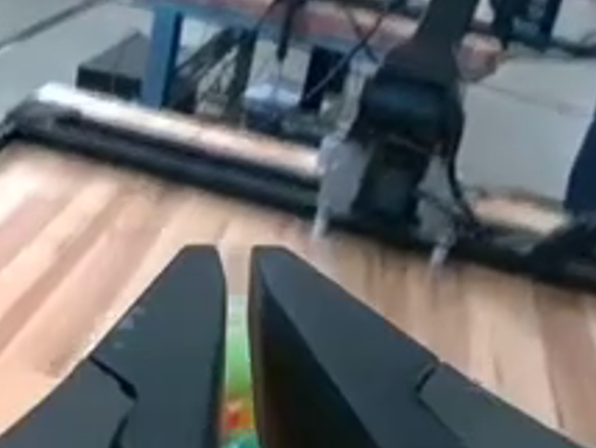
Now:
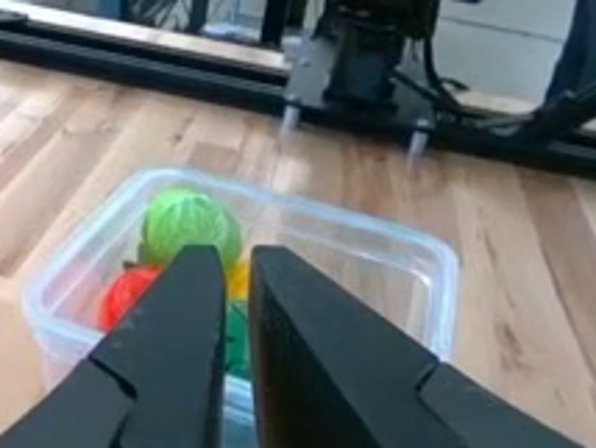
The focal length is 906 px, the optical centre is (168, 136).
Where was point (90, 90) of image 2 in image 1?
[137, 186]
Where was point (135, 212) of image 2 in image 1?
hidden
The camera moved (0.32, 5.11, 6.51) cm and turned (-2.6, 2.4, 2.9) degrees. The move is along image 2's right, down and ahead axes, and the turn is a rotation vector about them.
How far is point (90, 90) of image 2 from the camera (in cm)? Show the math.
Same point in image 1: (137, 186)
Lens distortion: small
Without the rotation = (137, 186) rotated by (2.6, -2.4, -2.9) degrees = (101, 147)
Parallax in y = 147 − 90 = 57 px
Pixels from centre = 147 − 136 = 11 px
Depth = (focal length × move down − pixels from centre × move ahead) / parallax = (906 × 5.11 − 11 × 6.51) / 57 = (4629.66 − 71.61) / 57 = 4558.05 / 57 = 80.0 cm
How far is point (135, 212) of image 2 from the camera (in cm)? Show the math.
Same point in image 1: hidden, so can't triangulate
Depth ≈ 45.4 cm
